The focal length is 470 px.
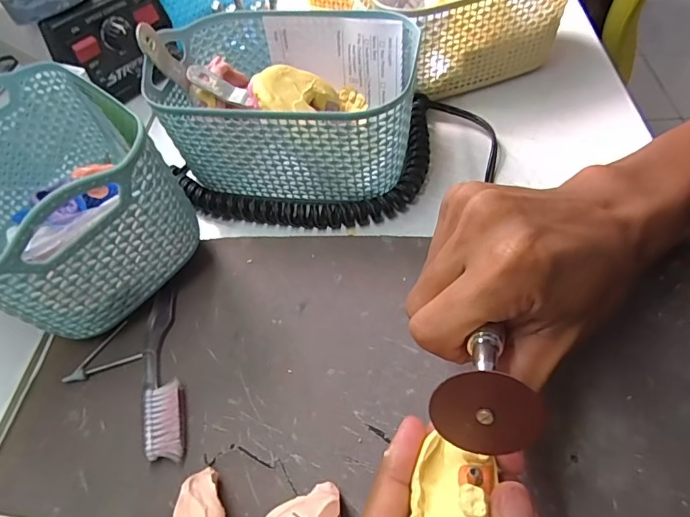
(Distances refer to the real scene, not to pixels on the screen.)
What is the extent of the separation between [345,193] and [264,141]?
0.06 metres

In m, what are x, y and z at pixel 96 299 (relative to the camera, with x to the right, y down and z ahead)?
(-0.129, 0.021, 0.250)

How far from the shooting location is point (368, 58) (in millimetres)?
339

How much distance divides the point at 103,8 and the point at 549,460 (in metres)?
0.44

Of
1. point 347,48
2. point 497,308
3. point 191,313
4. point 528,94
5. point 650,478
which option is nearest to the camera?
point 497,308

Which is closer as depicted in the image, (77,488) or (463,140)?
(77,488)

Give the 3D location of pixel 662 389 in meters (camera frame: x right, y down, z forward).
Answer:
(0.154, 0.064, 0.228)

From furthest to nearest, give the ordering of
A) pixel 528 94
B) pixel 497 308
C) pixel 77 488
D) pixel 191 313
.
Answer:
pixel 528 94 → pixel 191 313 → pixel 77 488 → pixel 497 308

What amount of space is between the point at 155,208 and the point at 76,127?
15.2cm

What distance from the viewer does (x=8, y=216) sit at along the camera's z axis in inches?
13.41

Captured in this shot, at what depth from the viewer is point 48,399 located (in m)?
0.26

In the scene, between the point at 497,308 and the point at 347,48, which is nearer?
the point at 497,308

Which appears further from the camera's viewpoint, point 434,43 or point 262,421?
point 434,43

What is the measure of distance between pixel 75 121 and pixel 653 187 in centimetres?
36.8

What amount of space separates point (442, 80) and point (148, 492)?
1.098ft

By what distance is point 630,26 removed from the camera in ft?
3.05

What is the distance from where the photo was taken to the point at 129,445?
0.24 meters

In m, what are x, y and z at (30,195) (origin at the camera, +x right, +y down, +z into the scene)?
(-0.227, -0.045, 0.349)

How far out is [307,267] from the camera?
0.30 metres

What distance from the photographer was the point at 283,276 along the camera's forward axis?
294 millimetres

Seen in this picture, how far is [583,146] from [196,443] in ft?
1.07

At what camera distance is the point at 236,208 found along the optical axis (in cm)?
32.5

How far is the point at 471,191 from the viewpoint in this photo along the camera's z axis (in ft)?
0.66
